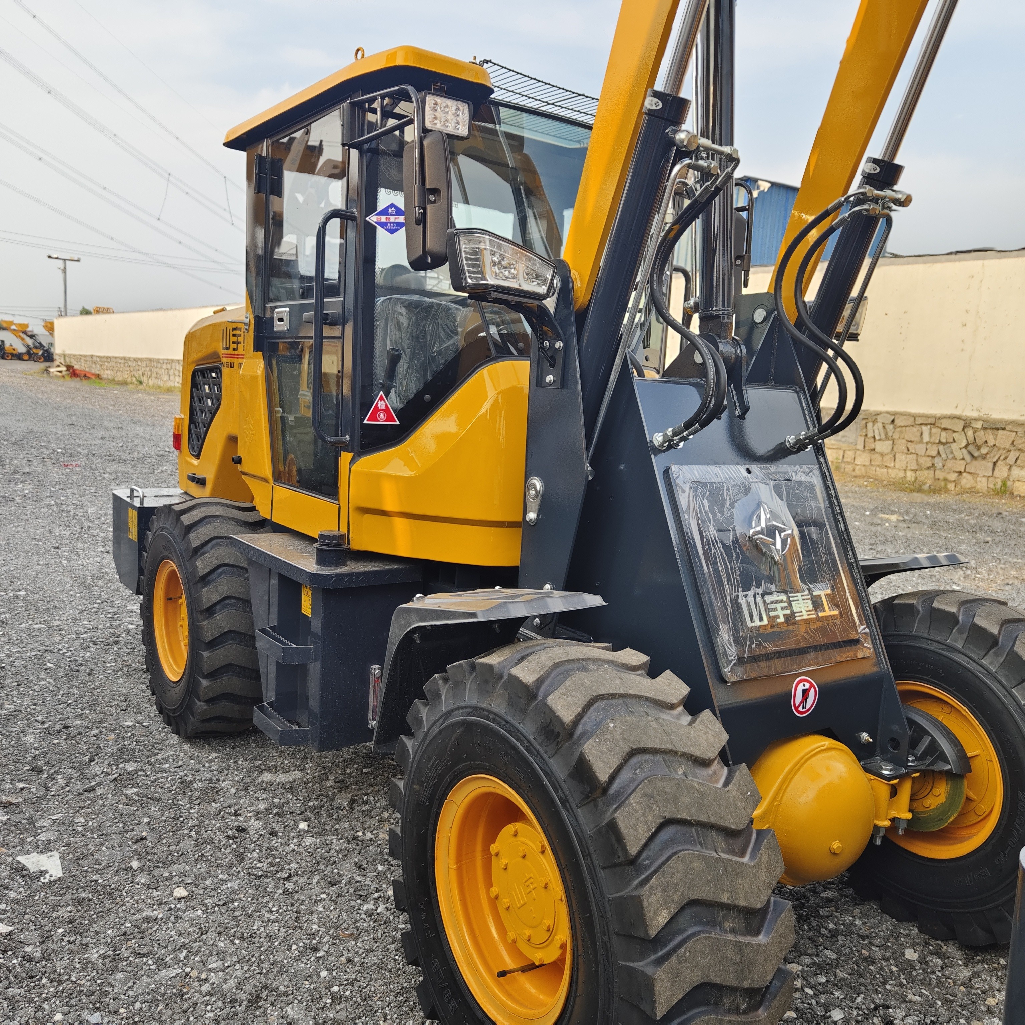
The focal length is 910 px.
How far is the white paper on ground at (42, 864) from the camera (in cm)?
316.2
